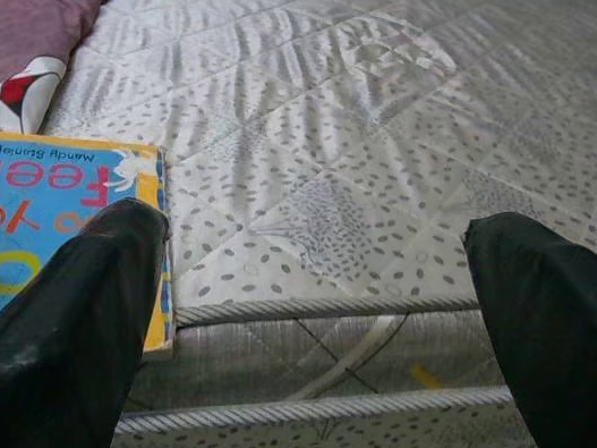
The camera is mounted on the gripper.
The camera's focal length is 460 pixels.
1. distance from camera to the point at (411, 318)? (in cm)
31.5 centimetres
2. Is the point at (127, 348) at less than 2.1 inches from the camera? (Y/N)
N
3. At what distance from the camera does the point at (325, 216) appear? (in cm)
36.9 centimetres
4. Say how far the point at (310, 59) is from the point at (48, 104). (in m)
0.310 metres
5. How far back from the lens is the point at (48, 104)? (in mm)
415 millimetres
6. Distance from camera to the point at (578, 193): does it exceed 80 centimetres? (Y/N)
N
